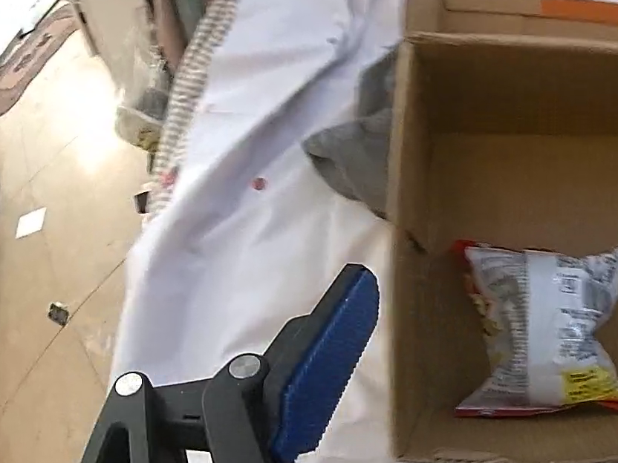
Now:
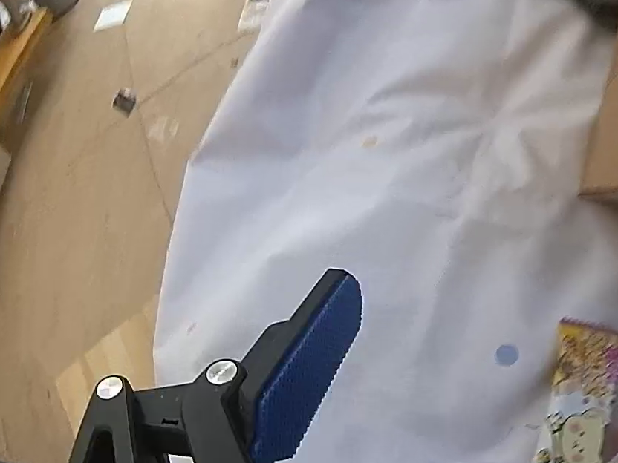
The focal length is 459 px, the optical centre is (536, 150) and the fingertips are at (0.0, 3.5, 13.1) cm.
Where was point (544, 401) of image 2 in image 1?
out of view
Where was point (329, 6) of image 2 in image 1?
[172, 268]
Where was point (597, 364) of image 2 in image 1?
out of view
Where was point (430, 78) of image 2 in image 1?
[264, 328]
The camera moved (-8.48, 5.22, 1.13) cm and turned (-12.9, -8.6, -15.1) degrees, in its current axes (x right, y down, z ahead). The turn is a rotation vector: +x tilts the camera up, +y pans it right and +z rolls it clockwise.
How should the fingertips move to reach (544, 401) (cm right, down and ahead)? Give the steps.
Same point in image 1: out of view, so can't triangulate
Estimated depth ~ 18.9 cm
Right of the camera ~ 0.4 cm
Down from the camera ~ 11.6 cm
Offset = (right, down, depth) - fingertips = (0.4, 11.6, 18.9) - (0.0, 3.5, 13.1) = (0.4, 8.1, 5.8) cm
Between the fingers? no
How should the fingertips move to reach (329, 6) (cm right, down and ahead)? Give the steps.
Same point in image 1: (172, 268)
Lens distortion: too large to triangulate
Estimated depth ~ 25.5 cm
Right of the camera ~ -12.9 cm
Down from the camera ~ -9.0 cm
Offset = (right, down, depth) - fingertips = (-12.9, -9.0, 25.5) - (0.0, 3.5, 13.1) = (-12.9, -12.5, 12.4) cm
Between the fingers? no
